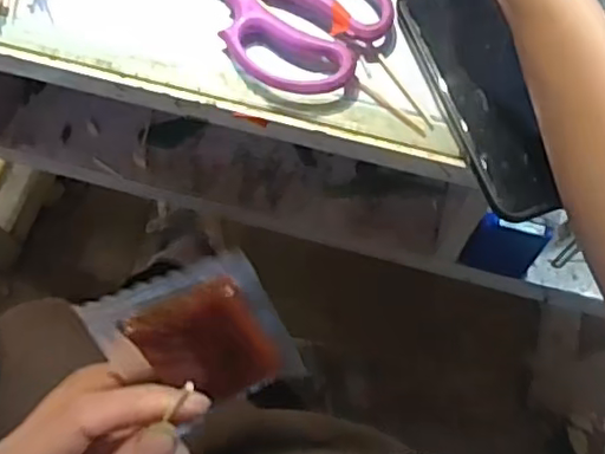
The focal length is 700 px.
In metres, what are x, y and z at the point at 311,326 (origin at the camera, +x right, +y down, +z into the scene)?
(0.016, 0.146, 1.076)

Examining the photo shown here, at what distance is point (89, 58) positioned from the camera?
416 millimetres

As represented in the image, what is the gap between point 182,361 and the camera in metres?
0.263

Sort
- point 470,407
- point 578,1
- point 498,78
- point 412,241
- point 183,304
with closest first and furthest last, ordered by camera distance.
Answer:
point 183,304 < point 578,1 < point 498,78 < point 412,241 < point 470,407

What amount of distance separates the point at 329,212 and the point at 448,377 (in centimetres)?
59.0

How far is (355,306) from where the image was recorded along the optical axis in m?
1.083

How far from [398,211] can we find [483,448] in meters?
0.614

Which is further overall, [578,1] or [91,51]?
[91,51]

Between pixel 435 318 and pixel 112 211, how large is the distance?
1.926 feet

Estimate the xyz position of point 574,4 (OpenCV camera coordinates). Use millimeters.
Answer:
(126, -102, 304)

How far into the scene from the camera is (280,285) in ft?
3.470

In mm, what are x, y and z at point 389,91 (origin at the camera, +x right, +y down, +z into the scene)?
(51, -80, 401)

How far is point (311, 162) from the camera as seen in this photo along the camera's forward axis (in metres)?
0.571

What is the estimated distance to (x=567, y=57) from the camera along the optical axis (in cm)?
30.5

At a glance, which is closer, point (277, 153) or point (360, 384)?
point (277, 153)

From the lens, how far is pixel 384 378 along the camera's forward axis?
3.528 ft

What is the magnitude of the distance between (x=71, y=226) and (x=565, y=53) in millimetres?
1042

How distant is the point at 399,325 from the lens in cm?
108.0

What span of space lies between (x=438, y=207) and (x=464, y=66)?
175mm

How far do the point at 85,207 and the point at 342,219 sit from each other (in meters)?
0.777

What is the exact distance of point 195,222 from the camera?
886 millimetres

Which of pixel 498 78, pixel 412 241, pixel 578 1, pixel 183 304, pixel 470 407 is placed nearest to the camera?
pixel 183 304

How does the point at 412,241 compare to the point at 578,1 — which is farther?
the point at 412,241
